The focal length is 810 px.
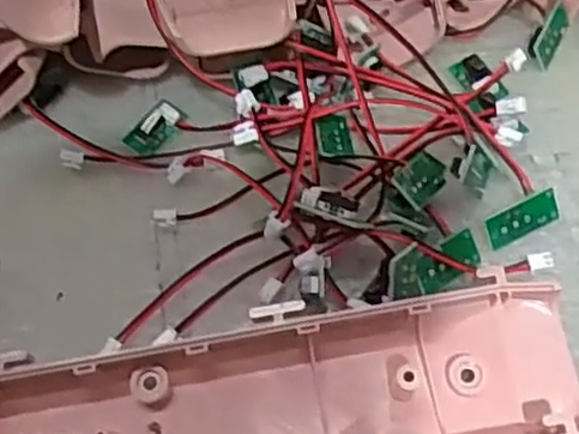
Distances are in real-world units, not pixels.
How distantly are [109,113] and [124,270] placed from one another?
8.3cm

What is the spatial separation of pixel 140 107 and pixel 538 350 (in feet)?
0.660

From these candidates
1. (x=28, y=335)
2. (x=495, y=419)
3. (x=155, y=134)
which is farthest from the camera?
(x=155, y=134)

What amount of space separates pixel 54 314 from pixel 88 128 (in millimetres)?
87

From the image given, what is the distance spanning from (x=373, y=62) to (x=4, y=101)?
0.524 feet

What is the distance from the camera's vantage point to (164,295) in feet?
0.997

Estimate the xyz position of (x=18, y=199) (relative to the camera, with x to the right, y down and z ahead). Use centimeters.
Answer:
(-11.4, -0.7, 33.7)

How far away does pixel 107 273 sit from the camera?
315 mm

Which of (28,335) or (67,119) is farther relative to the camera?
(67,119)

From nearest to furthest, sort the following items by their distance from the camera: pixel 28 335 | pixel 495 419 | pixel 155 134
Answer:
pixel 495 419
pixel 28 335
pixel 155 134

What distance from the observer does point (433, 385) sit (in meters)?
0.271

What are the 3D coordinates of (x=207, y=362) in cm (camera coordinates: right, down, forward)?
(-2.8, 5.0, 27.5)

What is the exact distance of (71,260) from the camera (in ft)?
1.060

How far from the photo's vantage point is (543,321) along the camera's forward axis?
0.890 ft

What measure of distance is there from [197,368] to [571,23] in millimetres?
231

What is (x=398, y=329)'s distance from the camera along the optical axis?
0.280m

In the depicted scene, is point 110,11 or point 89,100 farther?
point 89,100

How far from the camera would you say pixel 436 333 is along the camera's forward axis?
0.906ft

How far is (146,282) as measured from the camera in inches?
12.21

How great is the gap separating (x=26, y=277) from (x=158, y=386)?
0.272ft

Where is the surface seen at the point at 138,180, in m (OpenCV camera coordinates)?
(-0.063, -0.015, 0.335)

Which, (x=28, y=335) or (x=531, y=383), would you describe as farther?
(x=28, y=335)

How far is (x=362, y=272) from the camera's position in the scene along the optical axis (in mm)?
303
